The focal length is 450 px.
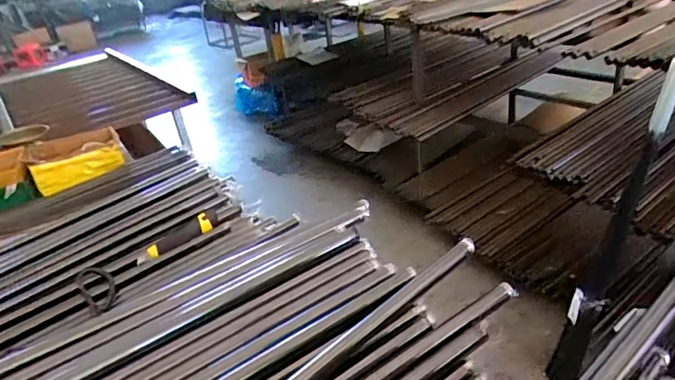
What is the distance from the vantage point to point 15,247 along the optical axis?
865 mm

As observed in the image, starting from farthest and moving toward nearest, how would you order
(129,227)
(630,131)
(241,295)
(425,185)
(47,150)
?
(425,185)
(630,131)
(47,150)
(129,227)
(241,295)

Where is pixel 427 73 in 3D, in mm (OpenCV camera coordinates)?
(436, -565, 2208)

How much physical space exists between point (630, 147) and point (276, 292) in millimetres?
1308

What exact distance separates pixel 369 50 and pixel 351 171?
0.706 m

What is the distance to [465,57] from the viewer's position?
2.115 metres

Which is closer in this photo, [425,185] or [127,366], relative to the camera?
[127,366]

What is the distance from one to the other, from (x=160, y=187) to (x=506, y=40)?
1.227 m

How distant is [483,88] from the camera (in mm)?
2038

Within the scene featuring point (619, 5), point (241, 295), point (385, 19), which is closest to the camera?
point (241, 295)

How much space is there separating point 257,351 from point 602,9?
1.717 meters

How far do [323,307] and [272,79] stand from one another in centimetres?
243.9

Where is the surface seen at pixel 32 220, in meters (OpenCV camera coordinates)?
(-0.654, 0.066, 0.975)

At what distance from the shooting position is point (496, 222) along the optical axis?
176.6cm

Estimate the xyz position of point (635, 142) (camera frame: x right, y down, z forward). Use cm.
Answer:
(94.6, -15.0, 144.2)

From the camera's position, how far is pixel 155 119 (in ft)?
6.263

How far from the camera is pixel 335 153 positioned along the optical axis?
274.6cm

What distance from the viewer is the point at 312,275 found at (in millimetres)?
657

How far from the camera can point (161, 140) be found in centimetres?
197.2

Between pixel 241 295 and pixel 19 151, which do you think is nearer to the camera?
pixel 241 295

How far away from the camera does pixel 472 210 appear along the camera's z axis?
72.89 inches

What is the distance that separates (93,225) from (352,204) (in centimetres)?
209.4
